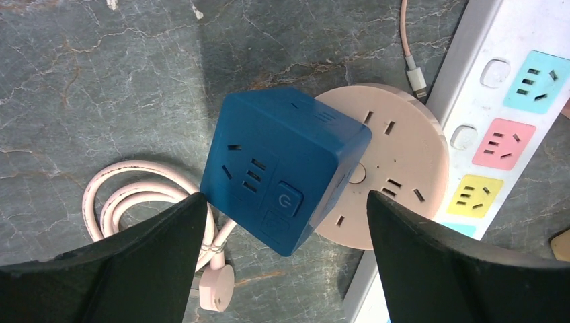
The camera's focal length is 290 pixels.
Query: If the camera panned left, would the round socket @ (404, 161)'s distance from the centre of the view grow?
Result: yes
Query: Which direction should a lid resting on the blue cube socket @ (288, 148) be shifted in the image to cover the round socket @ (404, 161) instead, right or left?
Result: right
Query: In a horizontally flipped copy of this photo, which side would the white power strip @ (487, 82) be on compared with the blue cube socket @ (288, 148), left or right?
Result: left
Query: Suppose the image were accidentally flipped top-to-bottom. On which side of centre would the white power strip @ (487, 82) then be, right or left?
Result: right
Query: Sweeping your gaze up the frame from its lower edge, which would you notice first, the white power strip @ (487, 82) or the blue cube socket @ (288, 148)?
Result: the blue cube socket
